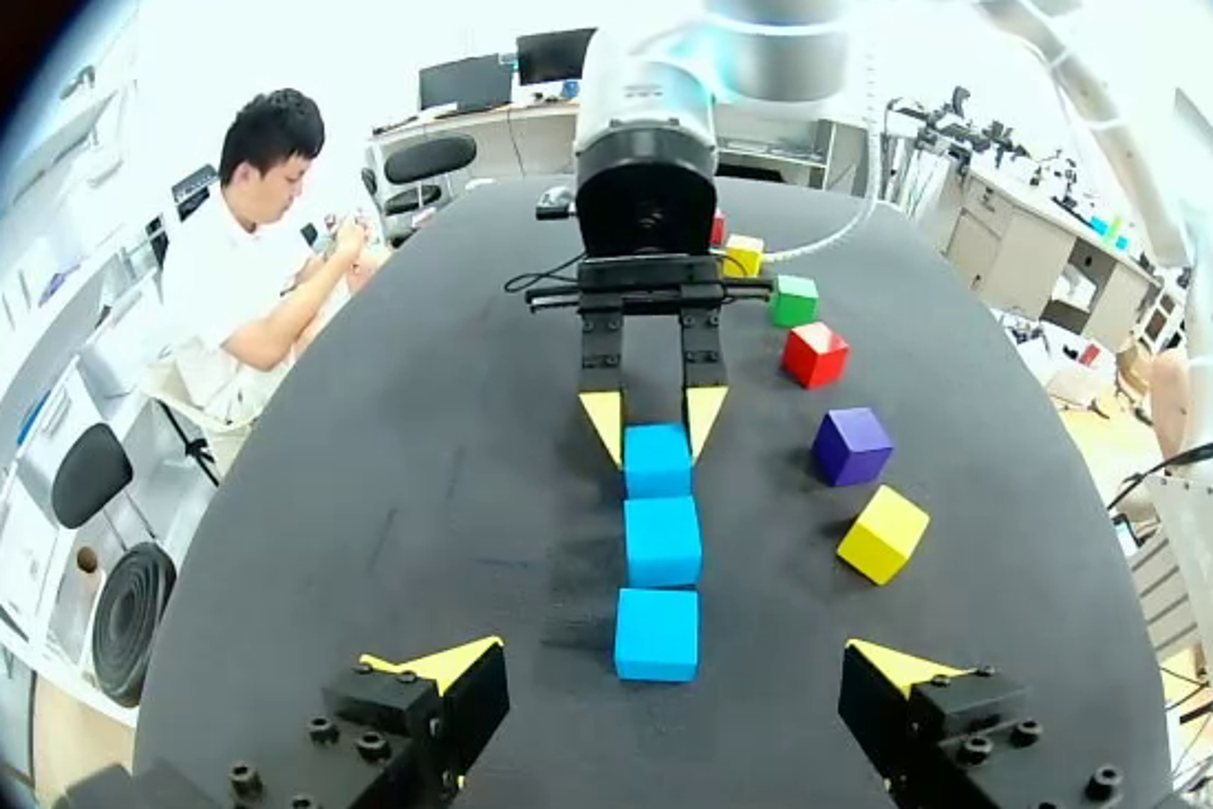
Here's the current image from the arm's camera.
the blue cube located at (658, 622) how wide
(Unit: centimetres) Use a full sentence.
The blue cube located at (658, 622) is approximately 3.0 cm in width.
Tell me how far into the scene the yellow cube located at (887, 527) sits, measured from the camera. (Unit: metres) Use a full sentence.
The range from the camera to the yellow cube located at (887, 527) is 0.199 m.
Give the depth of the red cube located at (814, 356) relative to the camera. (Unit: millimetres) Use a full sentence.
In this image, the depth of the red cube located at (814, 356) is roughly 280 mm.
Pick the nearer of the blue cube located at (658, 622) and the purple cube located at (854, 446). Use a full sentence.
Comparing the blue cube located at (658, 622) with the purple cube located at (854, 446), the nearer to the camera is the blue cube.
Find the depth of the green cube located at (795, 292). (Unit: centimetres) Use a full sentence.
From where the picture was taken, the green cube located at (795, 292) is about 32.4 cm away.
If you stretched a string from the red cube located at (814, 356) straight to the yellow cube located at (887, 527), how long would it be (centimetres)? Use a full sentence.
Measured in 3D, the distance from the red cube located at (814, 356) to the yellow cube located at (887, 527) is 13.0 cm.
